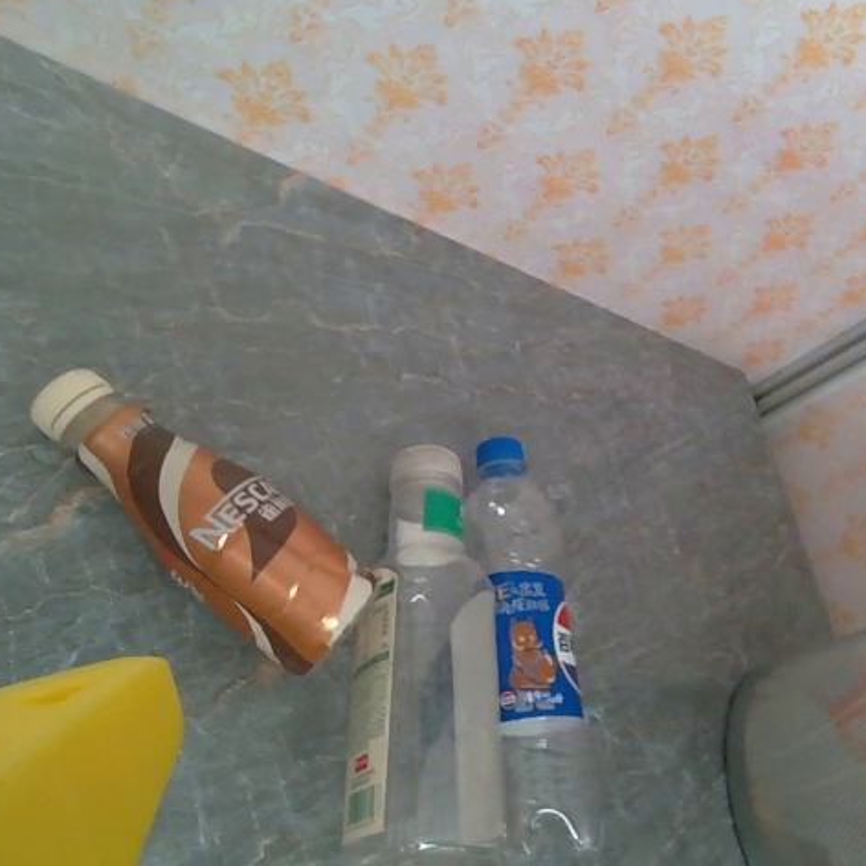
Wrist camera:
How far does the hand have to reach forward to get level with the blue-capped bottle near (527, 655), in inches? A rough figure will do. 8 in in the pointing direction.
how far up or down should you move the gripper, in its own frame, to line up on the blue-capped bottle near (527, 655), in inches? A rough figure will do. It's 8 in down.
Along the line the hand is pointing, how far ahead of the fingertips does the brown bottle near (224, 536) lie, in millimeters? 174 mm forward.
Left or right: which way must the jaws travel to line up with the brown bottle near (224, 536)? For the brown bottle near (224, 536), it's left.
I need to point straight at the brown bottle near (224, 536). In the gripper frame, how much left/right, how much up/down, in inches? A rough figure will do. Move the gripper 5 in left and 4 in down.
